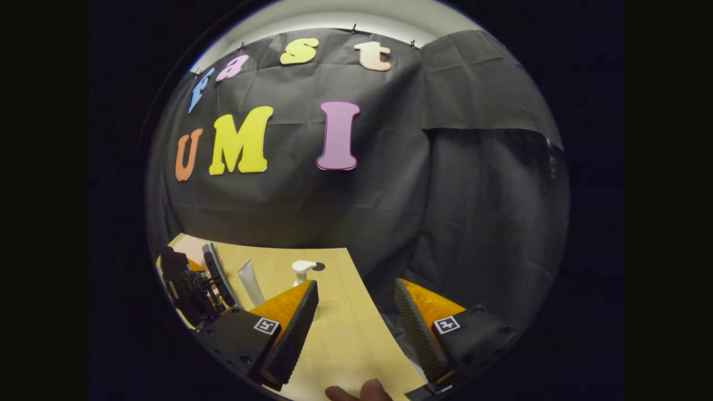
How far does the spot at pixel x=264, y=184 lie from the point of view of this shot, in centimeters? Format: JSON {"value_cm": 70.6}
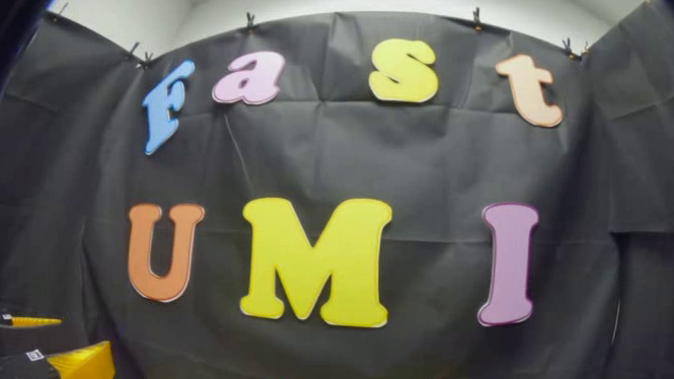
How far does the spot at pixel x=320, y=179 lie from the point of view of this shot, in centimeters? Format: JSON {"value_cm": 83.3}
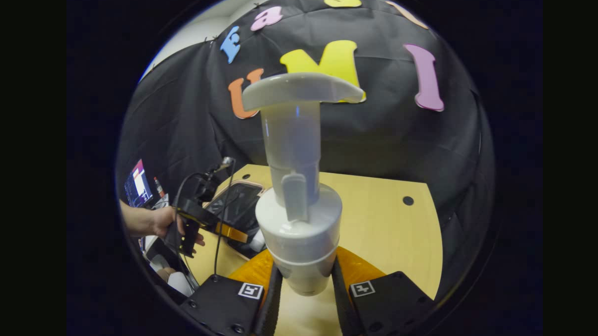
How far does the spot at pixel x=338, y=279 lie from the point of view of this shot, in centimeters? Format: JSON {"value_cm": 7.8}
